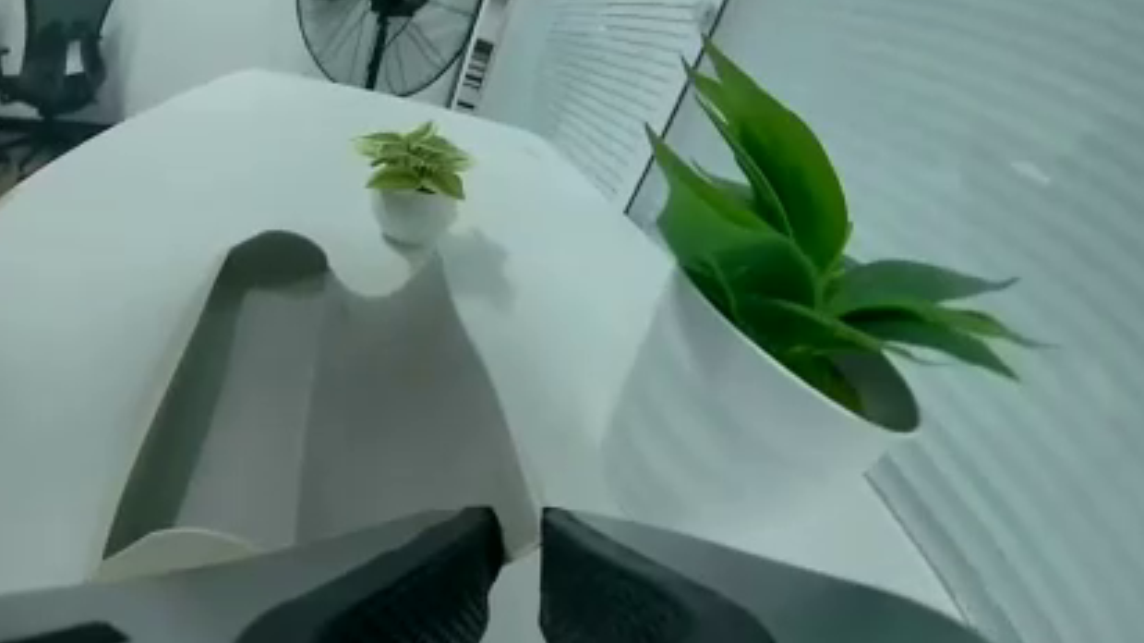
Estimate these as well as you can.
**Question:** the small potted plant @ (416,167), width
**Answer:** 5.6 cm

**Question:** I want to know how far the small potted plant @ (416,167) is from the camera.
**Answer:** 24.6 cm

